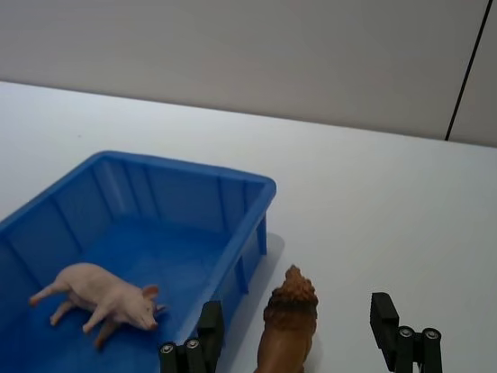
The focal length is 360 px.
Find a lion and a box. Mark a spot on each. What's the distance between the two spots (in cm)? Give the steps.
Lion: pixel (285, 346), depth: about 20.7 cm
Box: pixel (181, 166), depth: about 31.5 cm
Difference in the image plane: about 15.2 cm
Depth difference = 31.5 - 20.7 = 10.8 cm
Straight-line distance = sqrt(difference in the image plane^2 + depth difference^2) = sqrt(15.2^2 + 10.8^2) = 18.6 cm
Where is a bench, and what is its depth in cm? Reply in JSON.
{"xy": [432, 234], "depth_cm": 35.7}
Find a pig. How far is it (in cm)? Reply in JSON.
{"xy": [100, 295], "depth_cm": 25.3}
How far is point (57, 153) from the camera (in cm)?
46.8
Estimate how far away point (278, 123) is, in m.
0.53
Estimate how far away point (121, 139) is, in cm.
49.8
